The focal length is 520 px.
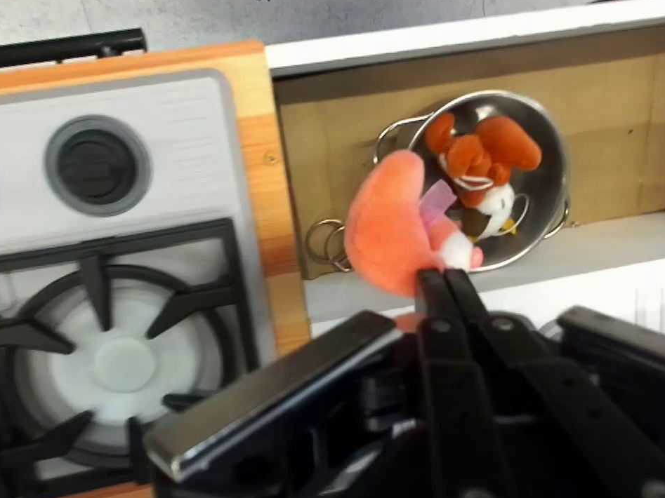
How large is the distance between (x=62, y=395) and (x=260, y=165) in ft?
0.513

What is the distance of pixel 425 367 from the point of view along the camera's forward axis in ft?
0.330

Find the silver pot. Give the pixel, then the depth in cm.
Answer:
[552, 165], 34.9 cm

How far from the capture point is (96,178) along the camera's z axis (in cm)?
25.4

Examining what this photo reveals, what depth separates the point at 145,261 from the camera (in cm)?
26.6

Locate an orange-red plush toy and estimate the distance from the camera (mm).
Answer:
[508,140], 317 mm

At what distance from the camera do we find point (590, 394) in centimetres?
9.1

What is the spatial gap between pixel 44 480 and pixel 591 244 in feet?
1.253

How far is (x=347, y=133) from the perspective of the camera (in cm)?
36.9

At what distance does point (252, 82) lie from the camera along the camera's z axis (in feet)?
0.893

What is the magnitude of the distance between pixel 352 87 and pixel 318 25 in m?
0.518

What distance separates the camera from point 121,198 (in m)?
0.259

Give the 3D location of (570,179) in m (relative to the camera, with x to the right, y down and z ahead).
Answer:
(0.191, -0.056, 0.402)

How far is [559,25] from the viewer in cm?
29.7

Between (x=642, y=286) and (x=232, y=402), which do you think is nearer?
(x=232, y=402)

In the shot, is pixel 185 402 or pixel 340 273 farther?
pixel 340 273

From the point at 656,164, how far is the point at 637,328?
1.163ft

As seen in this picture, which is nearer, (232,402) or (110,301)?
(232,402)

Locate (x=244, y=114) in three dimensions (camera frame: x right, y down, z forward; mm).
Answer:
(-46, -71, 275)
